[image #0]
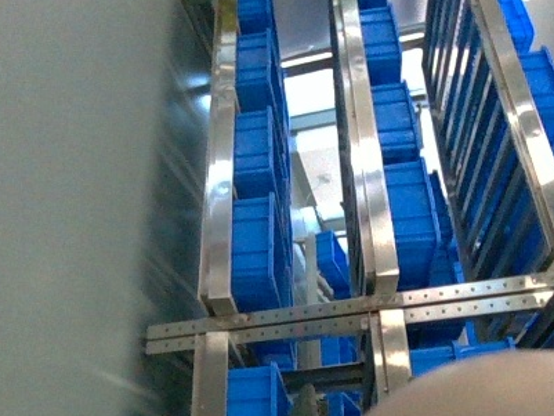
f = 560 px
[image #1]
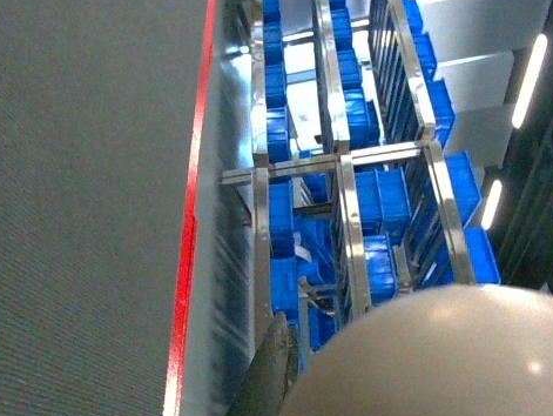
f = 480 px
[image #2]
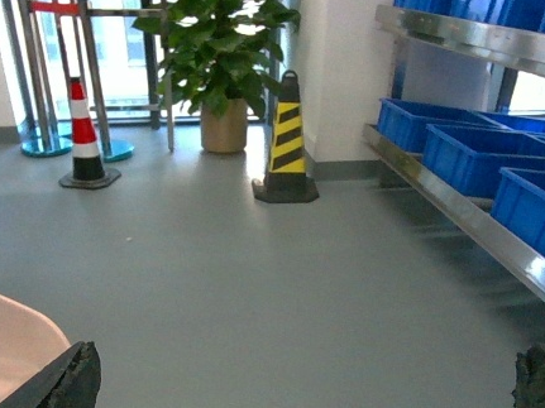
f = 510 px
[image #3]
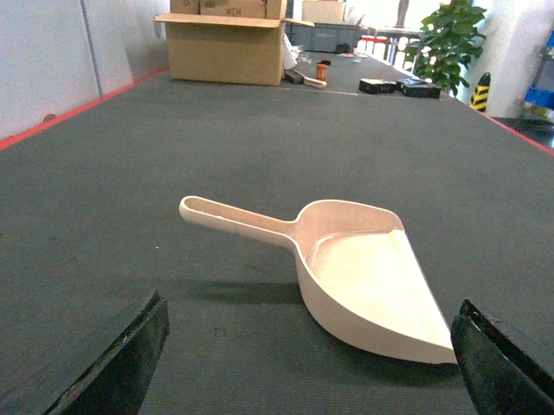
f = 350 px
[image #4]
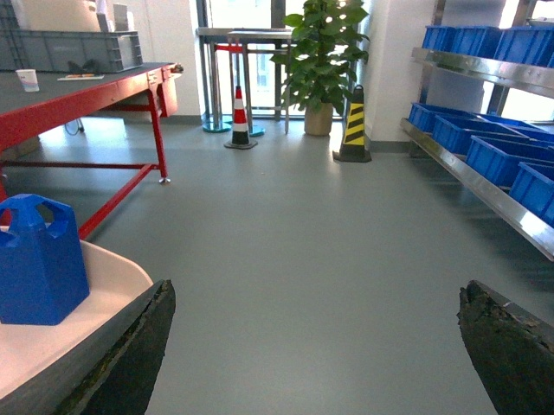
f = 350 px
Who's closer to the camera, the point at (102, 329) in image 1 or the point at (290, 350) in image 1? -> the point at (290, 350) in image 1
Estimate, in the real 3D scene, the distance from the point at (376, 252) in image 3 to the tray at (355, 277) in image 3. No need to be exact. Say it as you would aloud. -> six centimetres
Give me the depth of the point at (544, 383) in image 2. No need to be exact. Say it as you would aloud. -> nine centimetres
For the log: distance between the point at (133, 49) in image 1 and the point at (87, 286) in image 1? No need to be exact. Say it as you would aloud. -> twenty-two centimetres
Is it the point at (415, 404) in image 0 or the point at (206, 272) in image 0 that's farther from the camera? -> the point at (206, 272) in image 0
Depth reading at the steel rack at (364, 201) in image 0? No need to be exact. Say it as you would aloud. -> one hundred ninety-one centimetres
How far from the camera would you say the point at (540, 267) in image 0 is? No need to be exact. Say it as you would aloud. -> one hundred seventy-four centimetres
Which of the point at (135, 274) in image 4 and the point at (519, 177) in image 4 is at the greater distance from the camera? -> the point at (519, 177) in image 4
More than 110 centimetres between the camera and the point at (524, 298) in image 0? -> yep
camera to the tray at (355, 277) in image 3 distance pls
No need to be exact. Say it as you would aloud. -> forty-two centimetres
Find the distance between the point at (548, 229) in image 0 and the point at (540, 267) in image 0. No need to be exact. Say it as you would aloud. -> fourteen centimetres
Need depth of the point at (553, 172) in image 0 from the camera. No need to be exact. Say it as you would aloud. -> one hundred seventy-nine centimetres
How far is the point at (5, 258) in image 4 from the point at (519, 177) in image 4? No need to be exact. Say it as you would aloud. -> two hundred five centimetres
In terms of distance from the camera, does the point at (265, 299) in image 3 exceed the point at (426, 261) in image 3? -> nope
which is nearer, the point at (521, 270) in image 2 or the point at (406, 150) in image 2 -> the point at (521, 270) in image 2
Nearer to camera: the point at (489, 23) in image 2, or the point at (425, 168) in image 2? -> the point at (489, 23) in image 2
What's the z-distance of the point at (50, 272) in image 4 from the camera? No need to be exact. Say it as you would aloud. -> twenty-four centimetres
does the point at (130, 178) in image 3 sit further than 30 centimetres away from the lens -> yep
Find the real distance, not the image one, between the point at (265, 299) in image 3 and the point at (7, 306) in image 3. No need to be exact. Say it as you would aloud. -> twenty-seven centimetres
